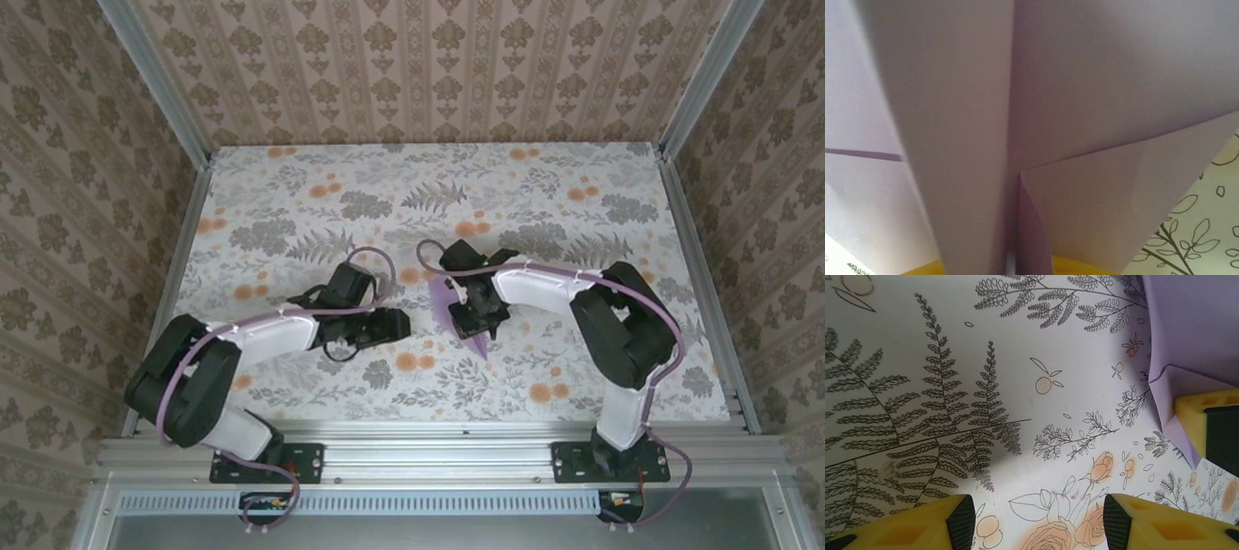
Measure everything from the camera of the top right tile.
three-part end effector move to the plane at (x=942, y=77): Left 14 mm / up 57 mm / back 0 mm
